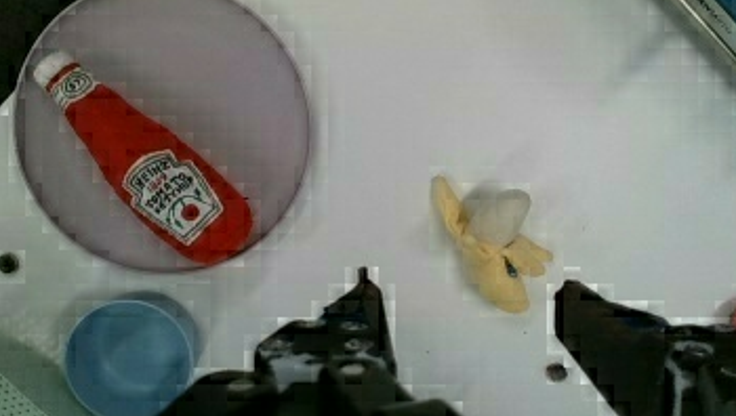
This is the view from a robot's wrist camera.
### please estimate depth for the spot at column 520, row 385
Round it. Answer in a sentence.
Looking through the camera, the spot at column 520, row 385 is about 58 centimeters away.

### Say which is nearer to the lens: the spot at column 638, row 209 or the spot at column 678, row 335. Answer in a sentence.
Between the spot at column 638, row 209 and the spot at column 678, row 335, the one more in the foreground is the spot at column 678, row 335.

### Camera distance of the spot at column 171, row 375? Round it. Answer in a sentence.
In camera coordinates, the spot at column 171, row 375 has a depth of 55 centimeters.

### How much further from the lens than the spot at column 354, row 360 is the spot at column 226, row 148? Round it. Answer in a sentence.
How much farther the spot at column 226, row 148 is than the spot at column 354, row 360 from the camera: 43 centimeters.

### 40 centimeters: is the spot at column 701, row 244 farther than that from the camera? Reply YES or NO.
YES

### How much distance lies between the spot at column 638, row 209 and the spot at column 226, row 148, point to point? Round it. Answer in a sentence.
The vector from the spot at column 638, row 209 to the spot at column 226, row 148 has a length of 36 centimeters.

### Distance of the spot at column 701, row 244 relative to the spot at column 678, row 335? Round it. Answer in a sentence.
The vector from the spot at column 678, row 335 to the spot at column 701, row 244 has a length of 51 centimeters.

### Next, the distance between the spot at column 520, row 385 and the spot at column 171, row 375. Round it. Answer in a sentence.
The distance separating the spot at column 520, row 385 and the spot at column 171, row 375 is roughly 30 centimeters.

